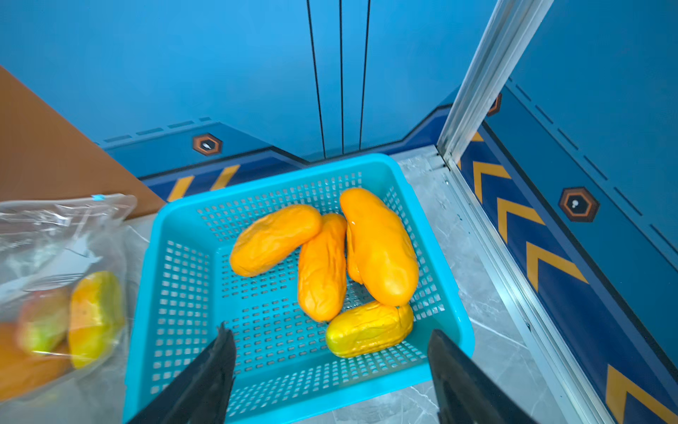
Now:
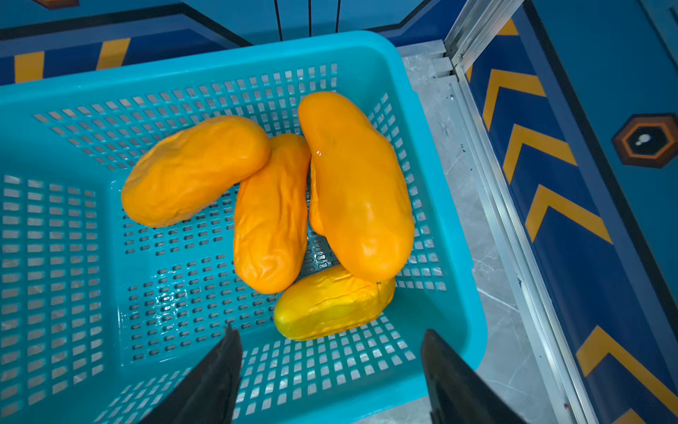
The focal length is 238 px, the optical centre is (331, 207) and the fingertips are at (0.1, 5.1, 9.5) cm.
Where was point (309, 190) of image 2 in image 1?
[346, 249]
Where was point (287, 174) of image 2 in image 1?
[332, 238]
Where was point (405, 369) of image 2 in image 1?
[419, 361]
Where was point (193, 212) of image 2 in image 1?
[270, 266]
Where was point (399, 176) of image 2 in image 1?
[404, 234]
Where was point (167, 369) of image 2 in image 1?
[246, 384]
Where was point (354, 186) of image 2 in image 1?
[376, 242]
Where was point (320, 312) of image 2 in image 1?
[358, 332]
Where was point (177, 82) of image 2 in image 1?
[269, 189]
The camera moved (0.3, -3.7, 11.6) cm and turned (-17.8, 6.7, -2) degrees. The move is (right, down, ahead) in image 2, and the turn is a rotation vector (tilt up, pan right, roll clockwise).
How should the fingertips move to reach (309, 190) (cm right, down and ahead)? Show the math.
Match in image 1: (346, 249)
Lens distortion: small, but non-square pixels can throw off triangulation
Depth by eye ≈ 25.8 cm
Right of the camera = (x - centre x) · depth / focal length = (309 - 331) · 25.8 / 238 = -2.4 cm
Down from the camera = (y - centre y) · depth / focal length = (190 - 207) · 25.8 / 238 = -1.8 cm
From the fingertips = (right, down, depth) - fingertips = (-2.4, -1.8, 25.8) - (0.1, 5.1, 9.5) = (-2.5, -6.9, 16.3) cm
Between the fingers? no
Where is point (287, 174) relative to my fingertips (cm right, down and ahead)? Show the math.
Match in image 1: (332, 238)
Lens distortion: small
Corrected for the turn = (332, 238) rotated by (17.8, -6.7, 2) degrees = (304, 163)
Shift in x = 304 - 287 = 17 px
Pixels from centre = 304 - 331 = -27 px
Depth = (focal length · move right - pixels from centre · move ahead) / shift = (238 · 0.3 - (-27) · 11.6) / 17 = (71.4 - (-313.2)) / 17 = 384.6 / 17 = 22.6 cm
Right of the camera ≈ -4.2 cm
Down from the camera ≈ -2.9 cm
From the fingertips = (right, down, depth) - fingertips = (-4.2, -2.9, 22.6) - (0.1, 5.1, 9.5) = (-4.3, -8.0, 13.1) cm
Between the fingers? no
